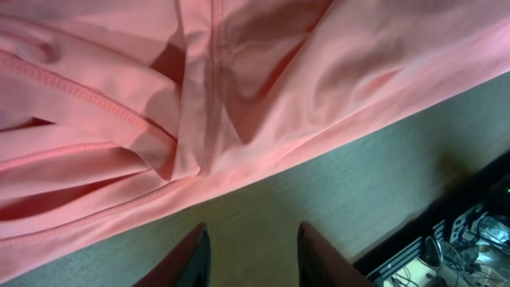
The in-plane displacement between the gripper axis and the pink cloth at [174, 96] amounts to 4.4 cm left and 3.3 cm up.
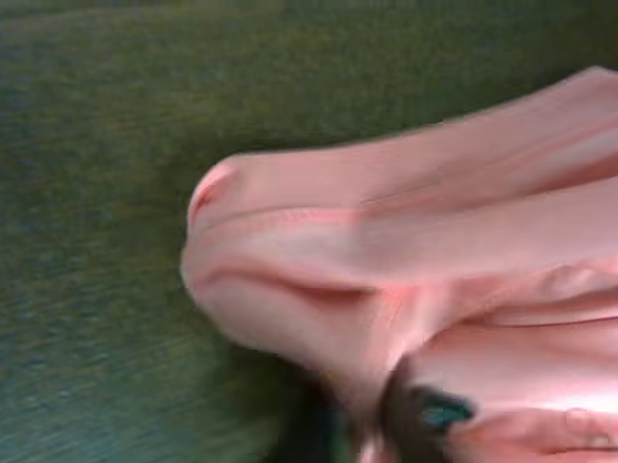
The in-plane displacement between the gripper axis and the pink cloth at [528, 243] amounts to 4.6 cm right and 2.0 cm up.
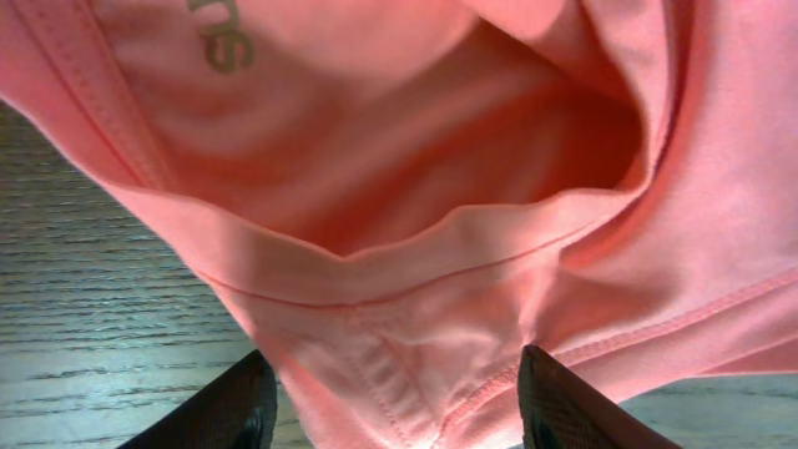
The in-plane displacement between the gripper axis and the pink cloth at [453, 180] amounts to 1.2 cm right and 4.4 cm up.
